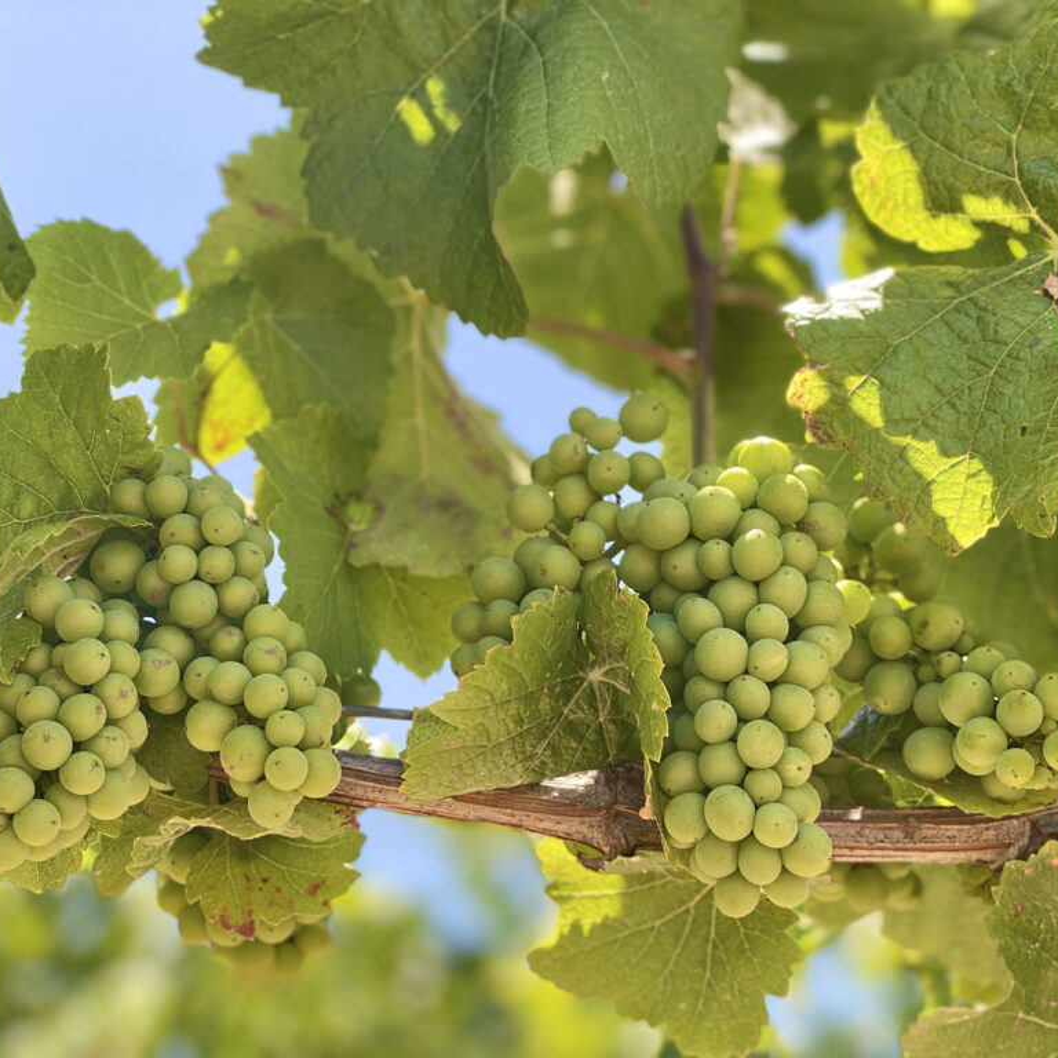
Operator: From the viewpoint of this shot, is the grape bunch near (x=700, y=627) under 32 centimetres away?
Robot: no
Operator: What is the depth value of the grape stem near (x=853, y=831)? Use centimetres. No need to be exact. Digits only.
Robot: 53
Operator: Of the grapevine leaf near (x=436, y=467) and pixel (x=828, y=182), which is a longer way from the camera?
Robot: pixel (x=828, y=182)
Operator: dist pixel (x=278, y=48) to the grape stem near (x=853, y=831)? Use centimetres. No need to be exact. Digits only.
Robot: 29
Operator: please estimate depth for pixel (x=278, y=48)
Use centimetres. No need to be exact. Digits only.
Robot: 63
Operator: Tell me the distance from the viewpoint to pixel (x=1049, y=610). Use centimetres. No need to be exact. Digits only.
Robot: 69
